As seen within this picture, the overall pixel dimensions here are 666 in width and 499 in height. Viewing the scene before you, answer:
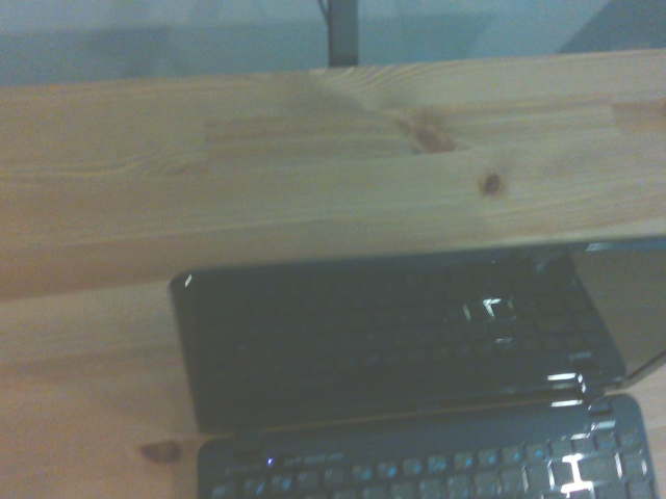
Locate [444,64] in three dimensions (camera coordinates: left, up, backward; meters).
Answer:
(-0.104, 0.174, -0.571)

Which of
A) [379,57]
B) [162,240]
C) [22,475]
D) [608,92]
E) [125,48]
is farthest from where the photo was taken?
[379,57]

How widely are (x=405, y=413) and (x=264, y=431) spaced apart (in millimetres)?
98

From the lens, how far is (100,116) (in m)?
0.51

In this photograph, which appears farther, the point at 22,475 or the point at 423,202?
the point at 423,202

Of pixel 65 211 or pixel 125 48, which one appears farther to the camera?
pixel 125 48

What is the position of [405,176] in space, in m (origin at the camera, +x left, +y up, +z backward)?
(-0.062, 0.067, -0.522)

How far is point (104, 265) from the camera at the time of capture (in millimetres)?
463

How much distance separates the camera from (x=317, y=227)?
0.49m

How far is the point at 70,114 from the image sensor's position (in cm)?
50.4

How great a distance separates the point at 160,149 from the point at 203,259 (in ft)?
0.33

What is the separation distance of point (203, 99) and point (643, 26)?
954mm

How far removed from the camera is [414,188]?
1.701 feet

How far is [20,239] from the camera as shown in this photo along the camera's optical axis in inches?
18.23

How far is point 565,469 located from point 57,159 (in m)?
0.44

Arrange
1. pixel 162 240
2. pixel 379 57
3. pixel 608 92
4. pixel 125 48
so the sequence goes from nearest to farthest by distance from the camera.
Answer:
pixel 162 240 < pixel 608 92 < pixel 125 48 < pixel 379 57

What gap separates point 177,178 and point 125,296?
4.04 inches

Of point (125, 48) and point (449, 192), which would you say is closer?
point (449, 192)

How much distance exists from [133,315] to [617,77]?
480 mm

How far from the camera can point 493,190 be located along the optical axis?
0.53 meters

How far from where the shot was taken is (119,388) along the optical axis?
17.00 inches

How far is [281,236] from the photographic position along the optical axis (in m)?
0.49

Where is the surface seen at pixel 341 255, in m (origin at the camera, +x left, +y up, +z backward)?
(-0.009, 0.001, -0.486)
